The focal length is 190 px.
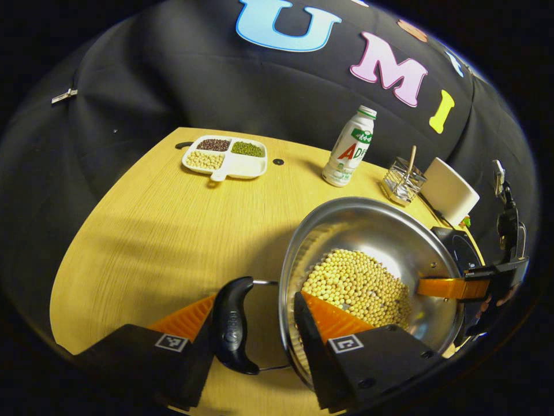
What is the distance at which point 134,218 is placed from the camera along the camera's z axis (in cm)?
19.3

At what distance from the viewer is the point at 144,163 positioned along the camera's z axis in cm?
28.3

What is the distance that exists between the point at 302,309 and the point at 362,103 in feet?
2.147

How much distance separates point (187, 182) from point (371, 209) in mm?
281

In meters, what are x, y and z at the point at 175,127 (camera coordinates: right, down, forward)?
(-0.285, -0.264, 0.426)

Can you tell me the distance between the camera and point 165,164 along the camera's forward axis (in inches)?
11.68

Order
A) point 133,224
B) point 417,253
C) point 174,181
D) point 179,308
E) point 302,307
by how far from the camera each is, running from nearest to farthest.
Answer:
point 302,307 → point 179,308 → point 133,224 → point 417,253 → point 174,181

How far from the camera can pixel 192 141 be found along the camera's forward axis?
39.0 cm

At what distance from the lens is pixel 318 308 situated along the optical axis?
105mm

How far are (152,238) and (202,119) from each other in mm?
414

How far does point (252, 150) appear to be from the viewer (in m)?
0.384

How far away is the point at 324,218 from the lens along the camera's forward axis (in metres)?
0.195

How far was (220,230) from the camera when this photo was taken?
224mm

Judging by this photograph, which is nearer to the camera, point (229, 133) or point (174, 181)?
point (174, 181)

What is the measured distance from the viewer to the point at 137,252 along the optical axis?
161mm

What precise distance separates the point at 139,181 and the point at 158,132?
0.281 m

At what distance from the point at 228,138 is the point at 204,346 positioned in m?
0.430

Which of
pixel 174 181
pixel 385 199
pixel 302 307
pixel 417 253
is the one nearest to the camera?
pixel 302 307

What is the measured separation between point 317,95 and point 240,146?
31.2 centimetres

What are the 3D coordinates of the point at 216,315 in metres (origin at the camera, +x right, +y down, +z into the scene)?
(-0.035, 0.074, 0.090)

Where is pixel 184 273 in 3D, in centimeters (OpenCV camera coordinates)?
(-9.6, 7.9, 16.5)

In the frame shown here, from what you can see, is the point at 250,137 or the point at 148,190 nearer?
the point at 148,190

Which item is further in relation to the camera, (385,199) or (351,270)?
(385,199)
